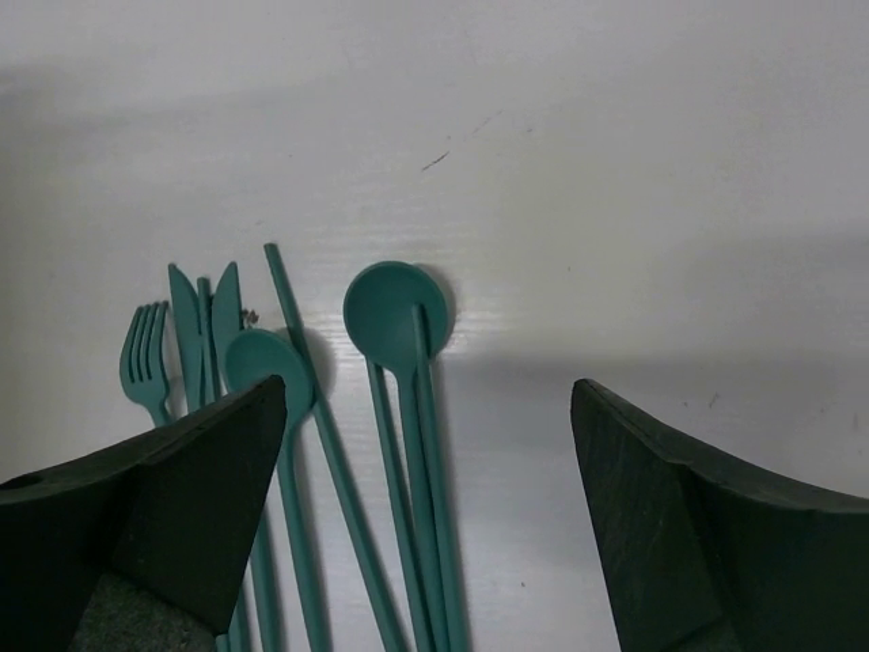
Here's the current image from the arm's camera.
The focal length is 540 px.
If I'm looking through this camera, how far away is the spoon at (258, 353)? Roughly is fine. Tell me briefly.
=> Somewhere near 22 centimeters.
Give the straight-line distance between the fork at (143, 370) and the tool tip. Roughly is fine. Tell me briefly.
=> 16 centimeters, roughly.
How far sideways must you move the gripper to be aligned with the spoon at (258, 353)? Roughly is fine. Answer in a sentence.
=> It comes to 7 centimeters left.
